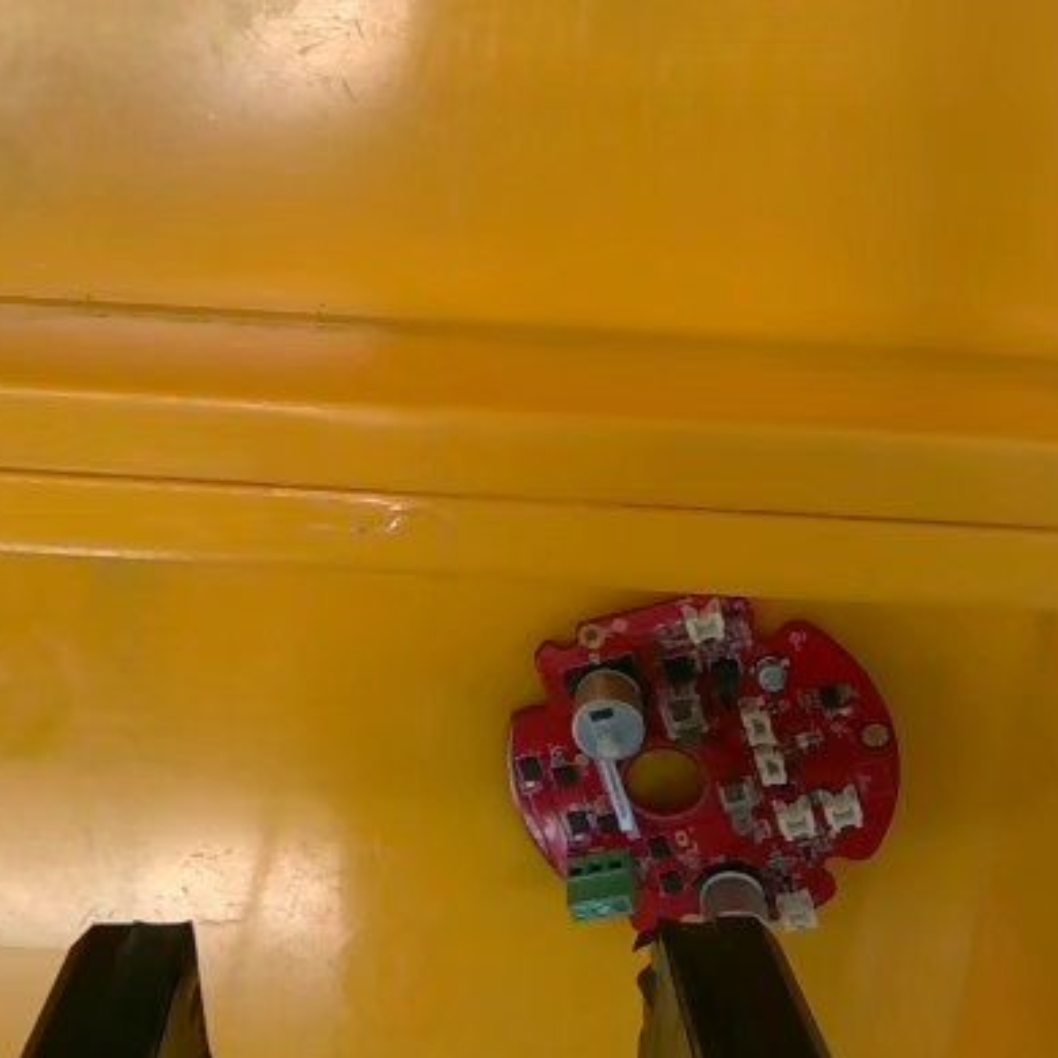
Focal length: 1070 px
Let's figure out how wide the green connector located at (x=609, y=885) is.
0.016 m
